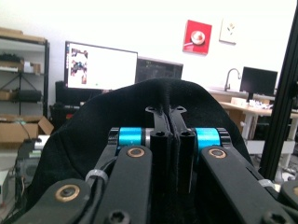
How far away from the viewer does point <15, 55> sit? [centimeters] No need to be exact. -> ~250 centimeters
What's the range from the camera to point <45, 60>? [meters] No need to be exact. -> ~2.59 meters
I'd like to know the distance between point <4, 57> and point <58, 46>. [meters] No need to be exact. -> ~0.66 meters
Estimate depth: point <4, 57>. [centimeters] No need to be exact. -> ~246 centimeters
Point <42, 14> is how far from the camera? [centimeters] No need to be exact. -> ~259 centimeters
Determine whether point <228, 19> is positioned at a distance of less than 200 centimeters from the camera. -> no
